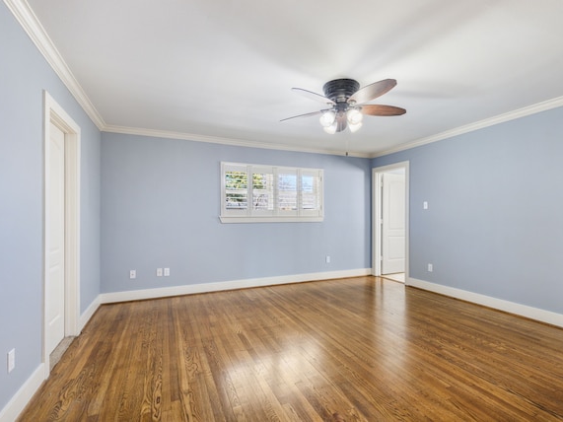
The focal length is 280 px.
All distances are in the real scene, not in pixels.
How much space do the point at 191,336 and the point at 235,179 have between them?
2.60 metres

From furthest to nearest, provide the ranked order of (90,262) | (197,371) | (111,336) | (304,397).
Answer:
1. (90,262)
2. (111,336)
3. (197,371)
4. (304,397)

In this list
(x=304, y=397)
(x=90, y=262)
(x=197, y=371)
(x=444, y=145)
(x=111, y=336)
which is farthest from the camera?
(x=444, y=145)

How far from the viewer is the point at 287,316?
3525 mm

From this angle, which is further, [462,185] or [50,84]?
[462,185]

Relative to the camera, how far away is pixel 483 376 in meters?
2.14

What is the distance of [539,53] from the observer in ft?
7.15

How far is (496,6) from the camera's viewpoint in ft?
5.54

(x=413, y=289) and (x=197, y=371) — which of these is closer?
(x=197, y=371)

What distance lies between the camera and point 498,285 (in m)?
3.66

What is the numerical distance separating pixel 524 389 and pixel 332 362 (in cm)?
137

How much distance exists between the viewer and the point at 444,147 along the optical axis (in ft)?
14.4

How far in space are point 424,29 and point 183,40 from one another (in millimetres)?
1709

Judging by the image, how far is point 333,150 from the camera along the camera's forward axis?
18.2 ft

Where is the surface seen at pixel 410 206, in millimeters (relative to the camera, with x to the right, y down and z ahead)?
(2327, -81, 4981)

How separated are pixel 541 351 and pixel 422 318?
108 cm

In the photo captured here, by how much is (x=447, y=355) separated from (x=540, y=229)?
2080mm

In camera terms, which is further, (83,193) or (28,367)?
(83,193)

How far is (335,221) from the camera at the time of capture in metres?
5.59

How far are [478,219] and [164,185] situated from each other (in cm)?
466

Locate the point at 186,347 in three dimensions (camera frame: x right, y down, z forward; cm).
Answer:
(-90, 131, 270)

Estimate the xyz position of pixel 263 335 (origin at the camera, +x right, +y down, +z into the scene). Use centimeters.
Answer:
(-18, 131, 295)

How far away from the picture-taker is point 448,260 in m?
4.31
